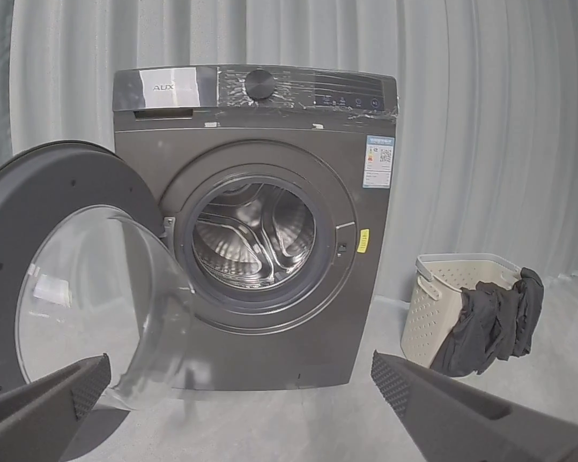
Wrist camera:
From the camera, how far is the point at 325,434 (inches)? -> Close to 25.5 inches.
How far does the point at 260,379 sit from the point at 16,186 (inches)? -> Approximately 29.1 inches.
If I'm looking through this camera, how far away is the point at 419,153 (inches)? -> Looks like 43.0 inches.
Along the viewing direction, how far away is the point at 402,63 (inches)? -> It's about 37.5 inches away.
